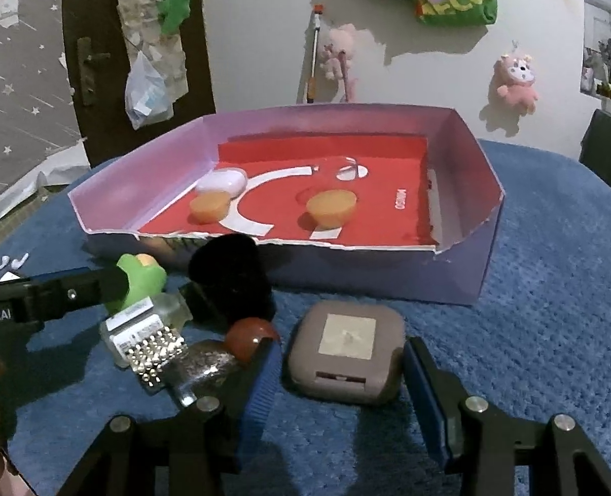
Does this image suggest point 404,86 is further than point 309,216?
Yes

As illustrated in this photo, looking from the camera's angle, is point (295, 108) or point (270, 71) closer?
point (295, 108)

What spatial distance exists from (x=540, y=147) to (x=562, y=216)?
123.8 centimetres

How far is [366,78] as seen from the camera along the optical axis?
1.195m

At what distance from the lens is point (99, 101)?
0.836 m

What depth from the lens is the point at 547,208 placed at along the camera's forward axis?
0.230m

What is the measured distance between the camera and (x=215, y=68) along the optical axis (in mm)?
1381

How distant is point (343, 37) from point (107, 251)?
1.226 m

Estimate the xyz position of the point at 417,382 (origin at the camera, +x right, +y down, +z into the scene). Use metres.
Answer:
(0.035, 0.043, 0.087)

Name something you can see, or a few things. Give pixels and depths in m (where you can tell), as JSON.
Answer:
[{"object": "shallow lilac cardboard tray", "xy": [370, 277], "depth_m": 0.157}, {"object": "round dark-red ball", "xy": [252, 336]}, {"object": "blue knitted cloth", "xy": [594, 320], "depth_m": 0.123}, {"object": "black cylindrical cup", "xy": [232, 280], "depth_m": 0.140}, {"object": "small clear bottle", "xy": [137, 328]}]

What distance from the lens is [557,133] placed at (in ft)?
3.215

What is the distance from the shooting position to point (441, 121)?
29.0 cm

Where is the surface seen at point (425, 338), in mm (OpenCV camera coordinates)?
(59, 45, 142)

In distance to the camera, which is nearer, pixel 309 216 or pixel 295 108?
pixel 309 216

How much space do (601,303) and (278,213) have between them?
0.858 feet

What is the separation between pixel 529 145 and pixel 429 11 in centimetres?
73.4

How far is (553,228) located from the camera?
0.666ft

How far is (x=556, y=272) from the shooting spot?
0.162 metres
